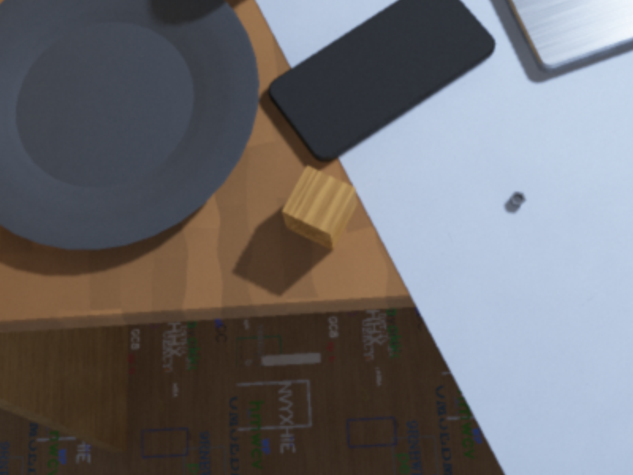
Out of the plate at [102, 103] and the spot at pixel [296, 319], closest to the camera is the plate at [102, 103].
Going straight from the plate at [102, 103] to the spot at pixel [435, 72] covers twenty-five centimetres.
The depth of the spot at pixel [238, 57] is seventy-five centimetres.
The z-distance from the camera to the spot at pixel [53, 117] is seventy-five centimetres.
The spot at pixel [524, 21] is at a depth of seventy-four centimetres.
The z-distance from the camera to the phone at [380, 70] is seventy-four centimetres.
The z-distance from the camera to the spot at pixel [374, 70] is seventy-four centimetres.
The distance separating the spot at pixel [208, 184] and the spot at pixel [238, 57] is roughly ten centimetres.
